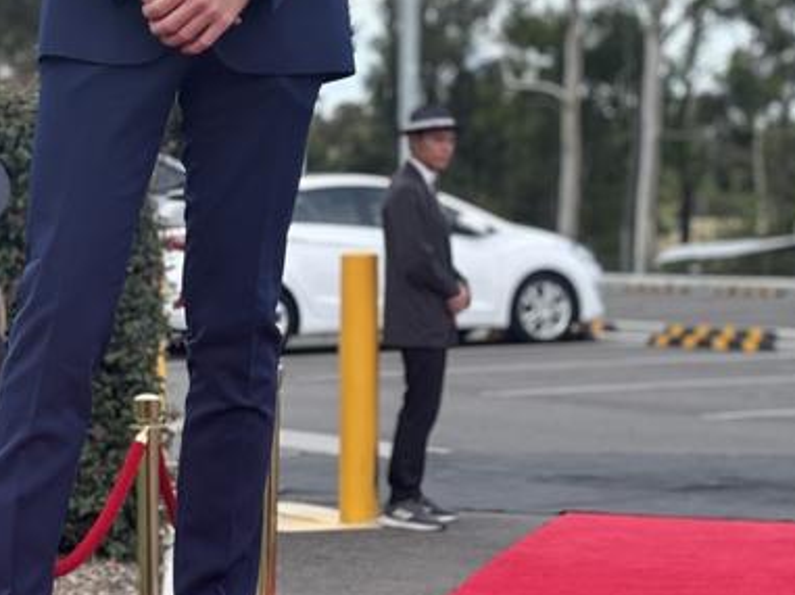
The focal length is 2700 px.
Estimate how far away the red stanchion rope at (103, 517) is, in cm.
641.0
